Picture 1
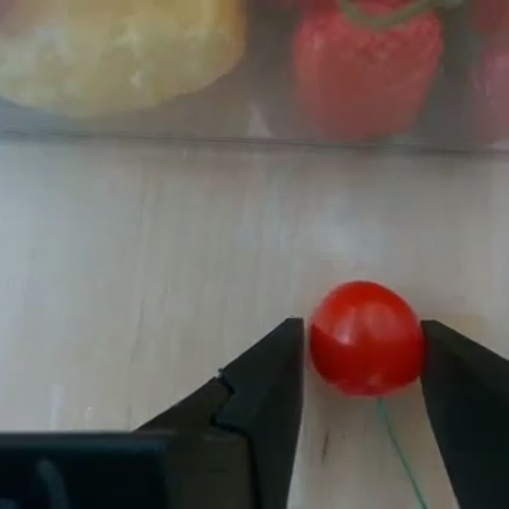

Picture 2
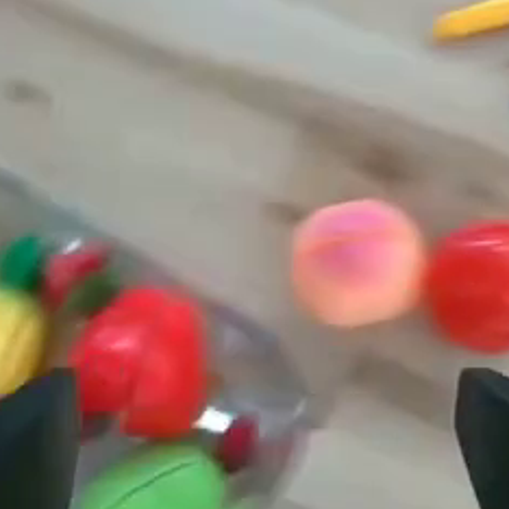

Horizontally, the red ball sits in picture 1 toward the right.
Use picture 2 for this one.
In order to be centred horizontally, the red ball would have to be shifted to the left.
